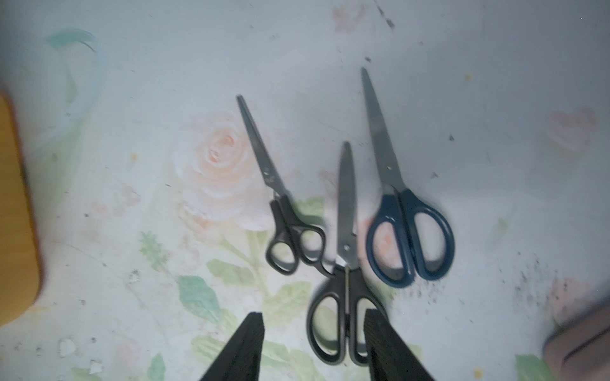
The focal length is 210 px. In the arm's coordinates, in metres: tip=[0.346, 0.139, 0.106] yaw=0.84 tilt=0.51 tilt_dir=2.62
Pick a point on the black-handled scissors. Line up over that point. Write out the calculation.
Black-handled scissors: at (291, 228)
Spot straight below the gripper: (319, 262)
Offset right in the picture ≈ -0.024 m
Offset up in the picture ≈ 0.027 m
Picture right, in the arm's axes = (cos(yaw), sin(yaw)) = (cos(0.84), sin(0.84)) = (0.667, 0.745)
Picture up, in the arm's axes = (-sin(yaw), cos(yaw)) = (-0.745, 0.667)
Move = offset right × picture right + offset up × picture up = -0.024 × (0.667, 0.745) + 0.027 × (-0.745, 0.667) = (-0.036, 0.000) m
Goal = tip + move = (0.346, 0.139) + (-0.036, 0.000) = (0.310, 0.139) m
Distance to move = √((-0.036)² + 0.000²) = 0.036 m
Lined up already (within 0.02 m)? 0.036 ≥ 0.02, so no
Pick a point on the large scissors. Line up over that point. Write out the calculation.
Large scissors: at (401, 205)
Spot straight below the gripper: (319, 262)
Offset right in the picture ≈ 0.066 m
Offset up in the picture ≈ 0.046 m
Picture right, in the arm's axes = (cos(yaw), sin(yaw)) = (cos(0.84), sin(0.84)) = (0.667, 0.745)
Picture up, in the arm's axes = (-sin(yaw), cos(yaw)) = (-0.745, 0.667)
Move = offset right × picture right + offset up × picture up = 0.066 × (0.667, 0.745) + 0.046 × (-0.745, 0.667) = (0.010, 0.080) m
Goal = tip + move = (0.346, 0.139) + (0.010, 0.080) = (0.356, 0.219) m
Distance to move = √(0.010² + 0.080²) = 0.081 m
Lined up already (within 0.02 m)? 0.081 ≥ 0.02, so no
